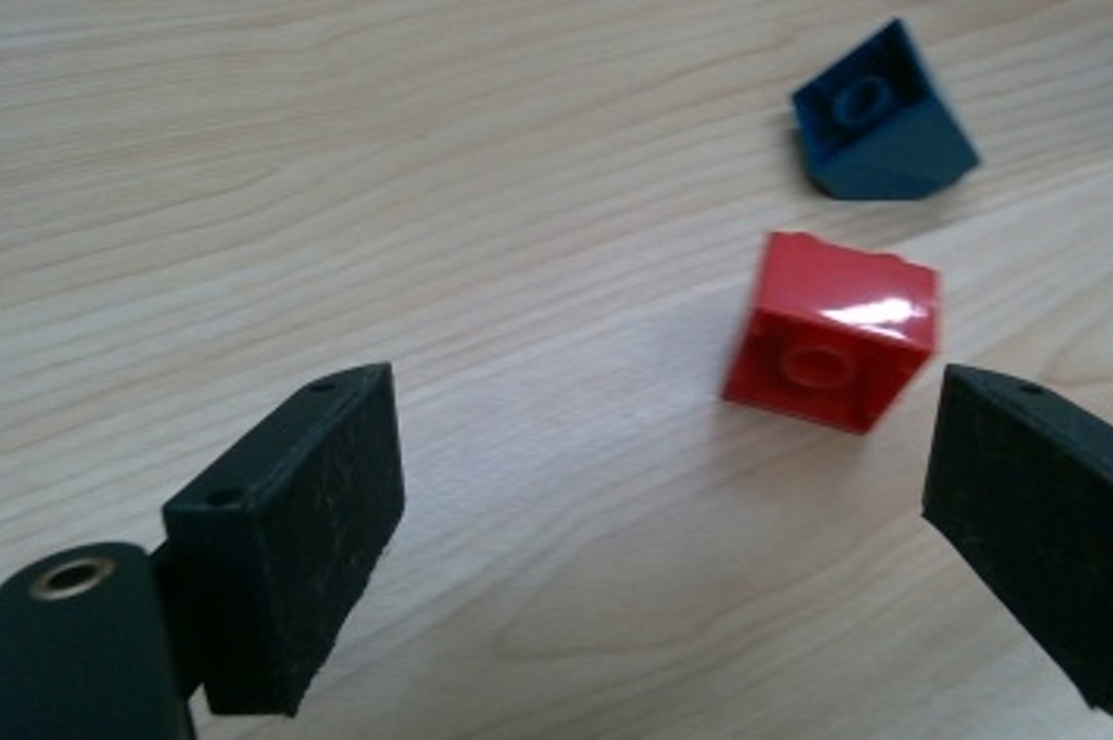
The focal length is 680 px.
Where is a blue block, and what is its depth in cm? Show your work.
Location: (888, 148)
Opposite edges: (836, 64), (914, 200)
Span in pixels = sqrt((914 - 836)^2 + (200 - 64)^2) = 157 px
Physical span ≈ 4.1 cm
Depth = focal length * physical span / span in pixels = 680 * 4.1 / 157 = 17.8 cm
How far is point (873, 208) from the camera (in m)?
0.17
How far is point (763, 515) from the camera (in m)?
0.13
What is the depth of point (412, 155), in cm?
17.8
